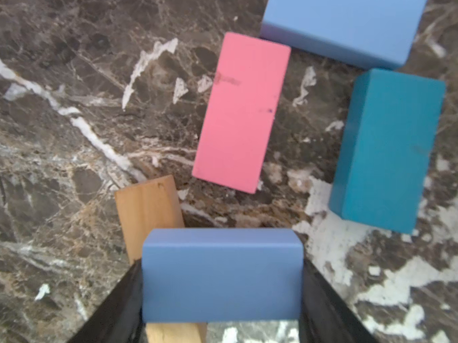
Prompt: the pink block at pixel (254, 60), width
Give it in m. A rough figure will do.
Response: 0.03

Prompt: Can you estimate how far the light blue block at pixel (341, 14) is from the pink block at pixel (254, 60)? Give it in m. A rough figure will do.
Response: 0.04

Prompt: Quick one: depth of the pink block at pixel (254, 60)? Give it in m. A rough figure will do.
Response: 0.10

